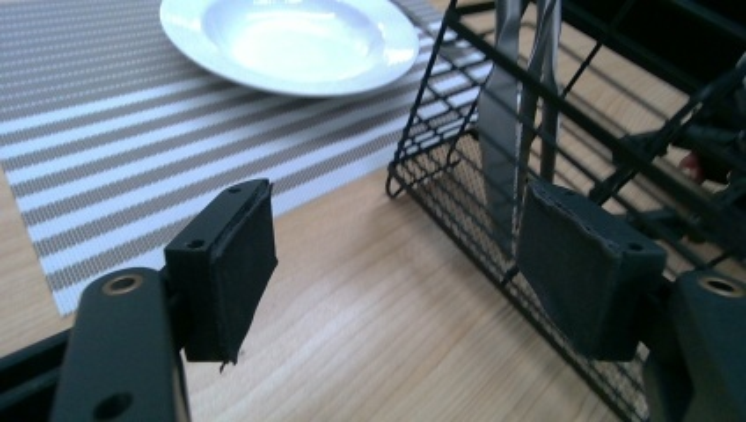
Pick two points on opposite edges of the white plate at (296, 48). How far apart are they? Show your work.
Actual span ≈ 18.8 cm
Opposite edges: (178, 48), (417, 48)
Apparent span = 417 - 178 = 239 px
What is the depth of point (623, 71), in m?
0.47
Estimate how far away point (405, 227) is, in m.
0.25
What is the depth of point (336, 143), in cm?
28.7
